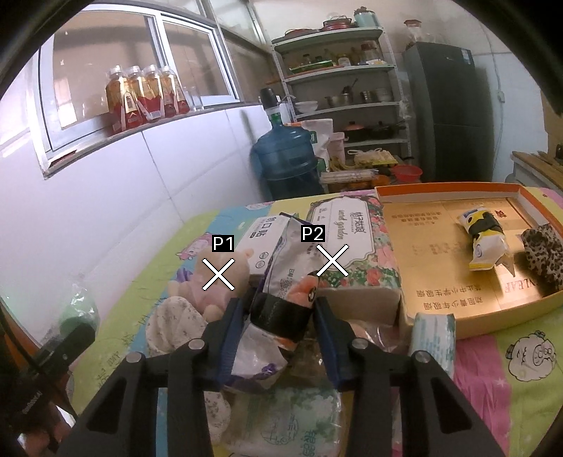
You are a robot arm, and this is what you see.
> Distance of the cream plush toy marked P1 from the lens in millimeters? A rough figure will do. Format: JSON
{"result_mm": 146}
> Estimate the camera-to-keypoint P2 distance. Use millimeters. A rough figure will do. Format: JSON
{"result_mm": 155}
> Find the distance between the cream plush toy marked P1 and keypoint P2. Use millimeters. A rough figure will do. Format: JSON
{"result_mm": 82}
